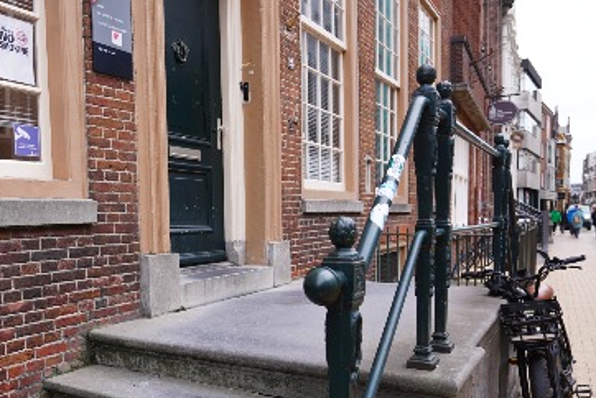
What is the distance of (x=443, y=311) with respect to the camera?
111 inches

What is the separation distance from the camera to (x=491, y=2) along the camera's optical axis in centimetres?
2166

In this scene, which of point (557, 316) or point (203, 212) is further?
point (203, 212)

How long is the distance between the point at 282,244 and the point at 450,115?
2.78m

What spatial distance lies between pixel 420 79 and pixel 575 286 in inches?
413

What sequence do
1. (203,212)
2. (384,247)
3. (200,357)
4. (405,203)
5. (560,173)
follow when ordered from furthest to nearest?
(560,173) → (405,203) → (384,247) → (203,212) → (200,357)

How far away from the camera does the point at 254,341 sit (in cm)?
306

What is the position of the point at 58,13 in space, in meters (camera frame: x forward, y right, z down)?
(3.30, -1.41, -1.08)

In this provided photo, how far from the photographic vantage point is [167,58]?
4.62 meters

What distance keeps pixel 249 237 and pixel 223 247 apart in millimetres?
269

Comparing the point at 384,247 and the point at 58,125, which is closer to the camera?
the point at 58,125

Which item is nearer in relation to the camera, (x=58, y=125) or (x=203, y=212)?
(x=58, y=125)

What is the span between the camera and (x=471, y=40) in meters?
16.8

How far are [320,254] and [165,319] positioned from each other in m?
2.80

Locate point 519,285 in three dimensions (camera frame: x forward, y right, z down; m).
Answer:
(4.40, 1.60, 0.66)

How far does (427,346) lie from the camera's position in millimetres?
2531

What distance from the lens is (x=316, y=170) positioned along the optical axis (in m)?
6.60

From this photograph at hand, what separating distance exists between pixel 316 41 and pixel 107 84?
3.52 metres

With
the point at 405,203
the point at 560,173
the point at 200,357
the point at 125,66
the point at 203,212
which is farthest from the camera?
the point at 560,173

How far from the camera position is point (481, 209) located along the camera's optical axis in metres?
18.5

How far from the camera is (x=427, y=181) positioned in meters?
2.70

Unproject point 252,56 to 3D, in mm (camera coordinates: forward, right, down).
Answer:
(5329, -437, -1277)

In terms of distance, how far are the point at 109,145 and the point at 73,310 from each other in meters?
1.07
